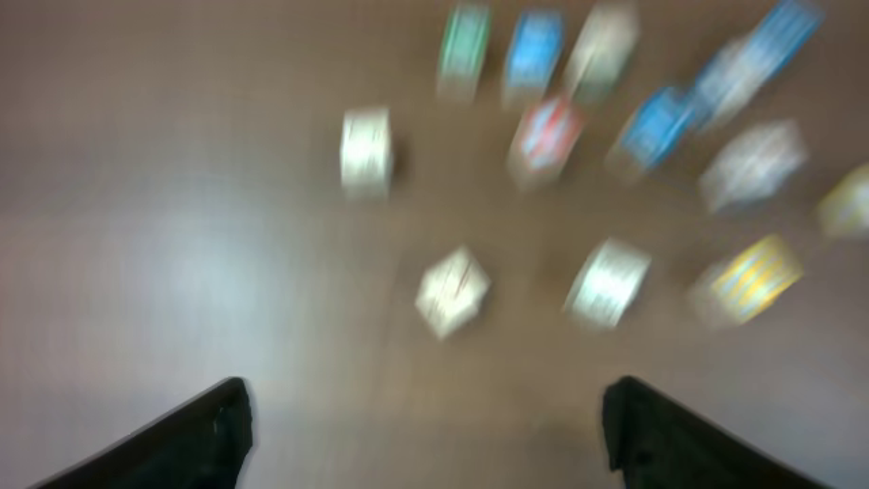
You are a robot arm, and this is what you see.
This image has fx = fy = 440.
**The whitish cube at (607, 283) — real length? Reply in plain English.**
It measures roughly 5.8 centimetres.

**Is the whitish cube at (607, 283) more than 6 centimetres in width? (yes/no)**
No.

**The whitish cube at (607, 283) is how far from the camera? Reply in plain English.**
Roughly 26.4 centimetres from the viewpoint.

